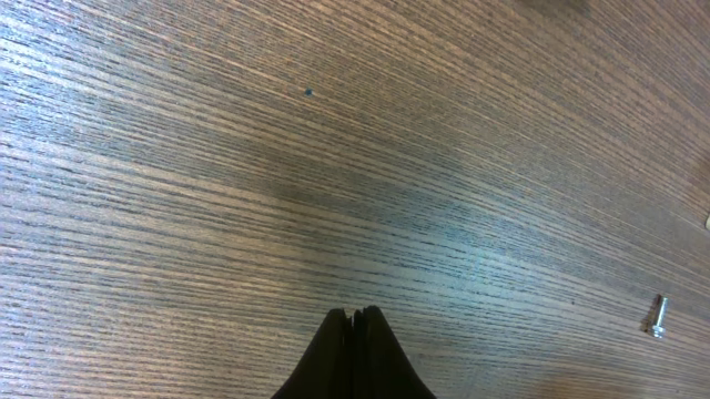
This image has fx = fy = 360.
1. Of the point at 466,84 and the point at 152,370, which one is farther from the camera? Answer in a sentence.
That would be the point at 466,84.
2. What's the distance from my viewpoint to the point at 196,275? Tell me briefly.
About 107 mm.
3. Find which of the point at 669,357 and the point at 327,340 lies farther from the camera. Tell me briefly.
Probably the point at 669,357.
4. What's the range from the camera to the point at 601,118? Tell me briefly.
About 156 mm.
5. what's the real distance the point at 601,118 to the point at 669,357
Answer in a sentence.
They're about 159 mm apart.
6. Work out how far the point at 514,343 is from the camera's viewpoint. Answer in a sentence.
The camera is 160 mm from the point at 514,343.
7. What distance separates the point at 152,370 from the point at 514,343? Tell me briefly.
Roughly 143 mm.
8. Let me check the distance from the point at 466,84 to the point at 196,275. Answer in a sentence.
It comes to 110 mm.
